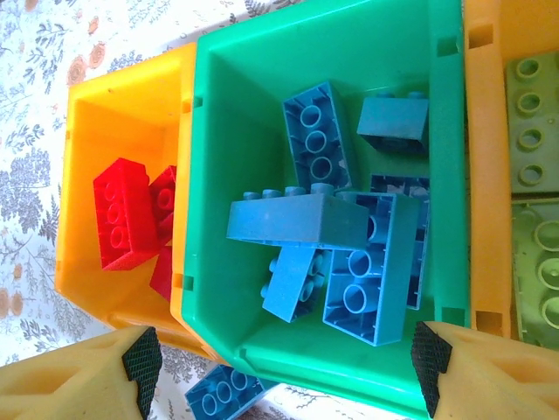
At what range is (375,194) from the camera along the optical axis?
15.0 centimetres

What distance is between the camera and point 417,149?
0.173 metres

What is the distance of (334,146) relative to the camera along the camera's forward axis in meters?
0.196

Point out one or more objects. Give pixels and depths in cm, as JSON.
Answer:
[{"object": "green container", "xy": [235, 141], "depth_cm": 18.4}]

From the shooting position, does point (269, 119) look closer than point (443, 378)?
No

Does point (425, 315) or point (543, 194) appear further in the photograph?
point (425, 315)

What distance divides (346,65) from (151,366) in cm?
15.8

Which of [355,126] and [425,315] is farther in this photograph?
[355,126]

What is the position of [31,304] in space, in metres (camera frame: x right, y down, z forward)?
(-0.294, 0.110, 0.395)

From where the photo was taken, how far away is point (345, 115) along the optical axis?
0.203 metres

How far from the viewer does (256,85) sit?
197 millimetres

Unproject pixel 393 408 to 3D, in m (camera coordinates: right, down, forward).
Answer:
(0.051, 0.090, 0.153)

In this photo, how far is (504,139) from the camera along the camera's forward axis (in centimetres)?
10.2

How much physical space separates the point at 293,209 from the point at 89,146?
7.09 inches

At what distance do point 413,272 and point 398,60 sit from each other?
0.103m

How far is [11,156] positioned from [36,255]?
154 mm

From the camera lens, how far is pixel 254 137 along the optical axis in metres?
0.200

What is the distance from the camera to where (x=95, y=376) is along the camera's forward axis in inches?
2.54
